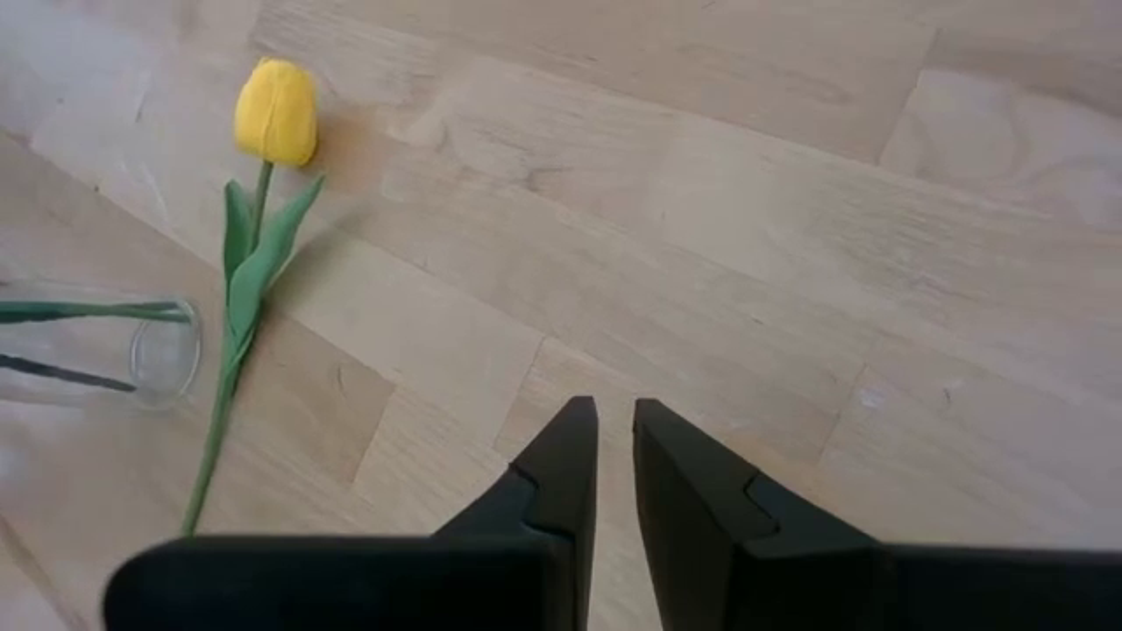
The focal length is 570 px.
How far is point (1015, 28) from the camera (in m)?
0.170
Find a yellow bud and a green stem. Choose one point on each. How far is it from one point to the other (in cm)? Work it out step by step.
Yellow bud: pixel (274, 113), depth: about 24.5 cm
Green stem: pixel (267, 165), depth: about 27.0 cm
Offset in the image plane: about 2.3 cm
Depth offset = 27.0 - 24.5 = 2.5 cm
Straight-line distance = sqrt(offset in the image plane^2 + depth offset^2) = sqrt(2.3^2 + 2.5^2) = 3.4 cm
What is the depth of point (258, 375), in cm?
26.3
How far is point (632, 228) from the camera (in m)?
0.206
